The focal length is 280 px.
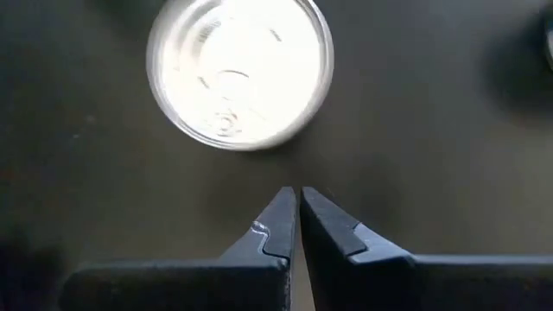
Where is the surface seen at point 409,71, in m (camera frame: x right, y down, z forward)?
(0.076, -0.048, 0.157)

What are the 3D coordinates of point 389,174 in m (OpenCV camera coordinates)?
(0.063, 0.010, 0.155)

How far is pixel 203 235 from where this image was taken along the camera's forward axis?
0.160m

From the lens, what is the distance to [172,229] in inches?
6.35

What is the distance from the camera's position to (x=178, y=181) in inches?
6.39

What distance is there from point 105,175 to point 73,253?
1.96 inches

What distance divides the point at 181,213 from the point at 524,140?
195mm

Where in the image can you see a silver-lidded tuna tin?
[239, 73]

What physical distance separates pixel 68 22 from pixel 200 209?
141 mm

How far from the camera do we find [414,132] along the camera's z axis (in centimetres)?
15.6

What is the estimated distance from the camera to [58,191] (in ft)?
0.547

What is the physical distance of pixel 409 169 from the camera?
155 millimetres

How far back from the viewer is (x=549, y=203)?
149 millimetres

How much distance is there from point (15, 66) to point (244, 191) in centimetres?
16.2

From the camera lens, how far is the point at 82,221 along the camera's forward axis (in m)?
0.165
